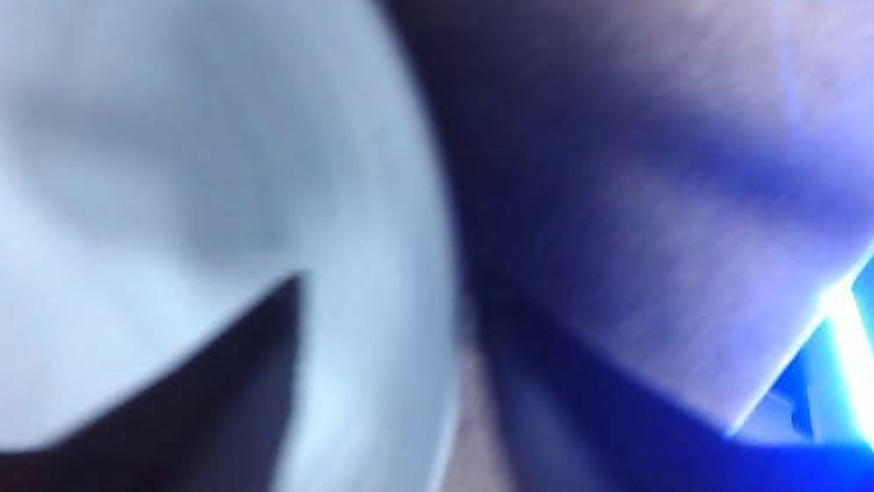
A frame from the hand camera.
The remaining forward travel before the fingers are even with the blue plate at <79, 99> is 2.4 centimetres.
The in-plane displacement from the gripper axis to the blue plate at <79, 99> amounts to 5.7 centimetres left and 2.7 centimetres up.
